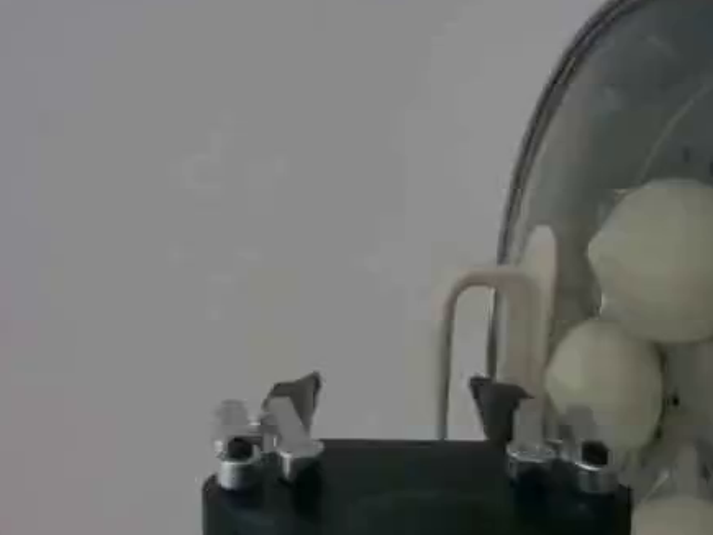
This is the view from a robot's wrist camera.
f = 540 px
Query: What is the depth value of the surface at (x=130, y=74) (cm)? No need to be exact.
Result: 50cm
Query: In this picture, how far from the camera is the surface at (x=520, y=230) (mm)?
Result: 323mm
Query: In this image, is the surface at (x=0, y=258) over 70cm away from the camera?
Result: no
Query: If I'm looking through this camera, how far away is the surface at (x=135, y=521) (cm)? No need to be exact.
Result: 52cm
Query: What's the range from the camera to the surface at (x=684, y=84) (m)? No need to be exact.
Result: 0.24m
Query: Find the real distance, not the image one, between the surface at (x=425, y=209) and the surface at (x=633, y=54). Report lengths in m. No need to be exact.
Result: 0.29m
